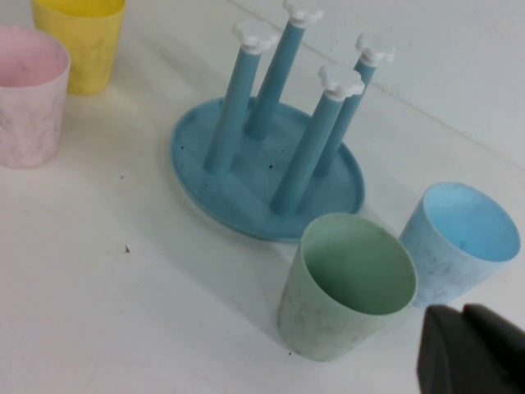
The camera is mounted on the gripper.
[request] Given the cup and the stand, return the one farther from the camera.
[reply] The stand
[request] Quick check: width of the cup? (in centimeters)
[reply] 7.1 centimeters
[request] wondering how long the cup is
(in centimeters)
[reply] 10.1 centimeters
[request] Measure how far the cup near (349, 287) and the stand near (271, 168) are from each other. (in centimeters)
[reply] 15.8 centimeters
